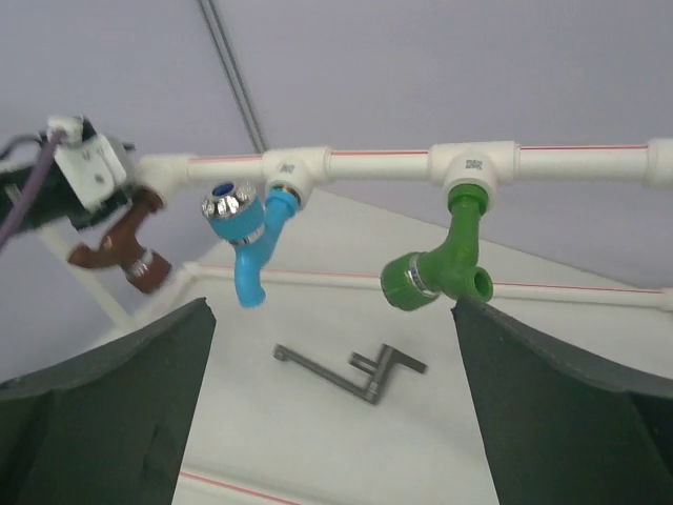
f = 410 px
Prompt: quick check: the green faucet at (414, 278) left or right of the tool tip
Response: right

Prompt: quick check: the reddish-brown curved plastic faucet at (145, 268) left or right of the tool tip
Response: left

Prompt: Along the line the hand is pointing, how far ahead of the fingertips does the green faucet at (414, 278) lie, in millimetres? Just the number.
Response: 67

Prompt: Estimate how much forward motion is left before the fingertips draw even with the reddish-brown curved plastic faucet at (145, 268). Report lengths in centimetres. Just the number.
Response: 13.6

